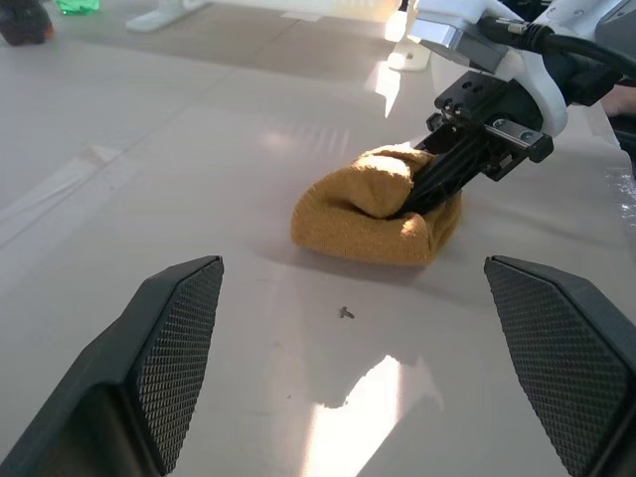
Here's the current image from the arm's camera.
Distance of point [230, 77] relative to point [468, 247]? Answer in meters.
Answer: 0.301 meters
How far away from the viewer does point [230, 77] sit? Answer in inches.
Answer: 15.7 inches
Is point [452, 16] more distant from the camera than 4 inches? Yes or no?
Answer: yes
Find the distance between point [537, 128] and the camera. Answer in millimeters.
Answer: 218 millimeters
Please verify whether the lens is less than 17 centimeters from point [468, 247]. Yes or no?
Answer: no
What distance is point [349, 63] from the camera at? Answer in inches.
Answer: 17.1 inches
